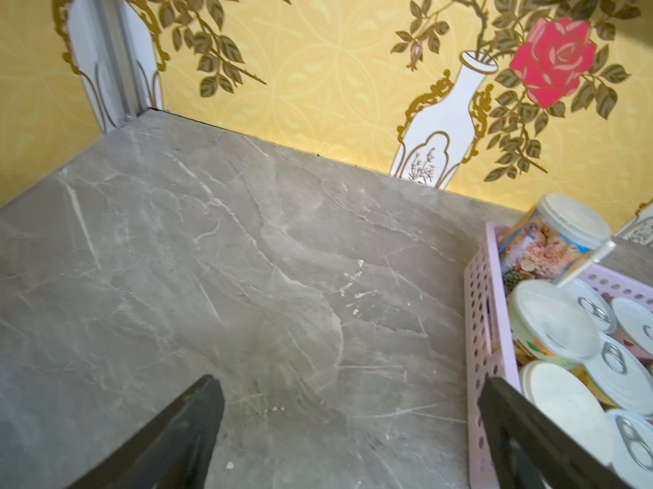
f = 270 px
- What's the 3D distance the basket wall at (476, 322) to the point at (423, 348) in inches?
- 2.5 in
- How big is the depth gap between the point at (171, 346) and the point at (238, 455) in inches?
- 1.6 in
- Depth estimate for the point at (520, 281), please. Answer in inches.
- 10.8 in
- The basket wall at (476, 322) is how far from the camera in inches?
- 11.2 in
- What depth does the camera see the point at (423, 348) at in inches?
- 11.2 in
- Of the point at (543, 304) and the point at (325, 122), which is a longer way from the camera?
- The point at (325, 122)
- please estimate depth for the point at (618, 84)
Answer in inches.
- 15.7 in
